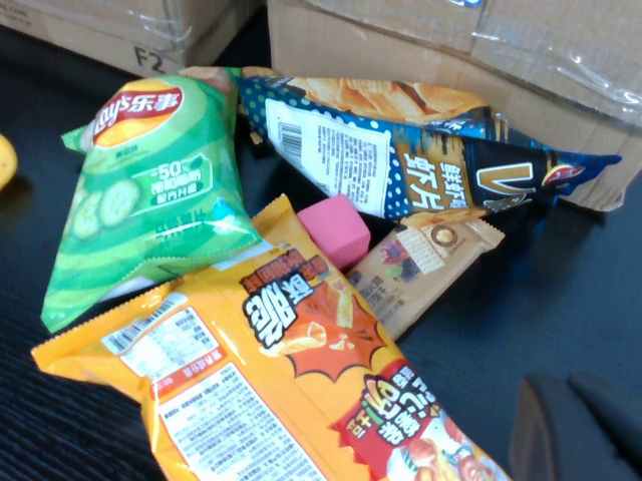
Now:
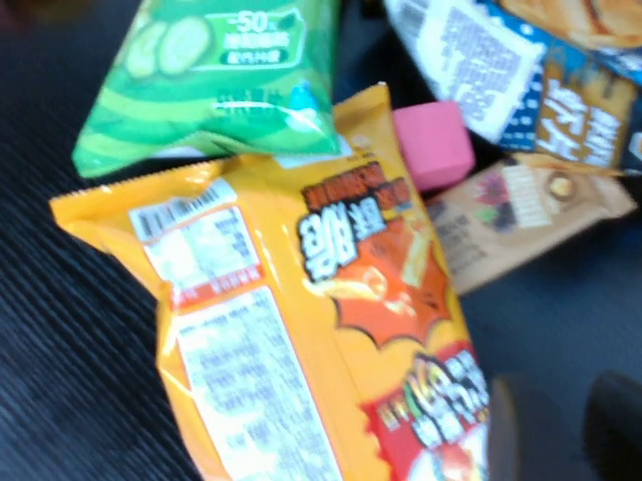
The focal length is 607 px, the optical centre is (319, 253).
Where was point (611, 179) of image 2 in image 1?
[480, 221]
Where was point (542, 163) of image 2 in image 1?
[422, 221]
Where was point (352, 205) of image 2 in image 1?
[283, 282]
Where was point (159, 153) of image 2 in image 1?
[115, 291]
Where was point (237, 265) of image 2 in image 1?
[201, 351]
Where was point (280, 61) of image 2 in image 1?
[198, 190]
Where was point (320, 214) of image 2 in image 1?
[259, 295]
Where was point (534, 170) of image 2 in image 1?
[419, 229]
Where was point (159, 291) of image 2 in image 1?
[140, 392]
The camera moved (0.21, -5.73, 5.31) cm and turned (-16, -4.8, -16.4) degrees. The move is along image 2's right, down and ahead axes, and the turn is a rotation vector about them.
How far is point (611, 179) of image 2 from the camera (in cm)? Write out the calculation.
In image 1: (480, 221)
Lens distortion: small
Without the rotation = (480, 221) rotated by (16, 4.8, 16.4) degrees = (572, 102)
Shift in y = 102 - 179 = -77 px
Pixels from centre = 102 - 253 = -151 px
Depth = (focal length · move down - pixels from centre · move ahead) / shift = (607 · (-5.73) - (-151) · 5.31) / (-77) = (-3478.11 - (-801.81)) / (-77) = -2676.3 / (-77) = 34.8 cm
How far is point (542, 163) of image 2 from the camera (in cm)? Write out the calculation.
In image 1: (422, 221)
Lens distortion: small
Without the rotation = (422, 221) rotated by (16, 4.8, 16.4) degrees = (512, 85)
Shift in y = 85 - 163 = -78 px
Pixels from centre = 85 - 253 = -168 px
Depth = (focal length · move down - pixels from centre · move ahead) / shift = (607 · (-5.73) - (-168) · 5.31) / (-78) = (-3478.11 - (-892.08)) / (-78) = -2586.03 / (-78) = 33.2 cm
